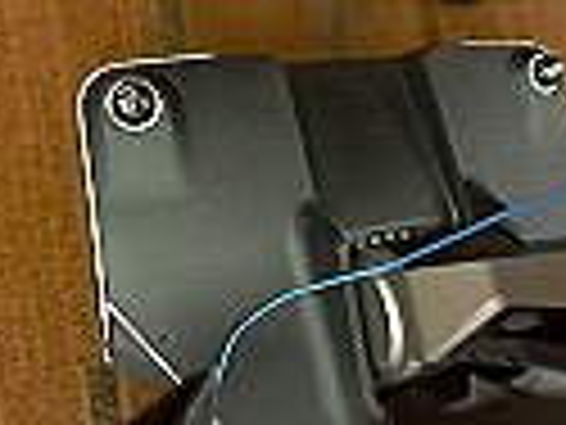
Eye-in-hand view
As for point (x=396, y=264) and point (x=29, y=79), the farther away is point (x=29, y=79).
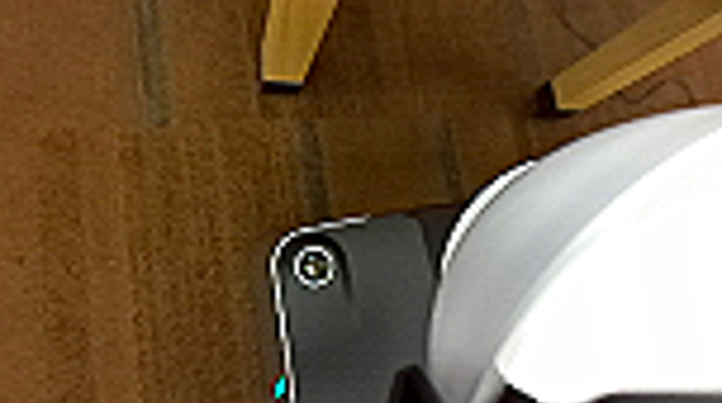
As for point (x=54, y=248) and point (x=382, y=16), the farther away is point (x=382, y=16).
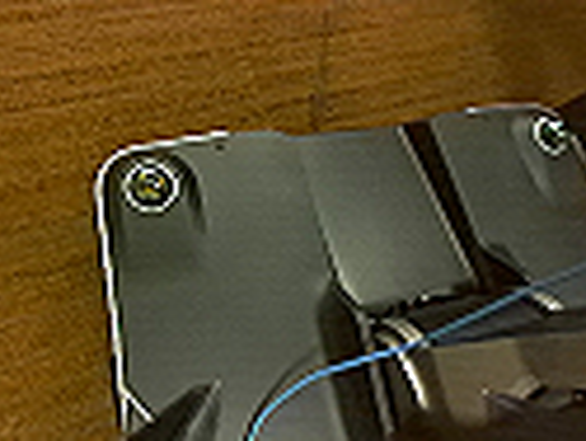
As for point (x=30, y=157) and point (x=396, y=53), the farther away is point (x=396, y=53).
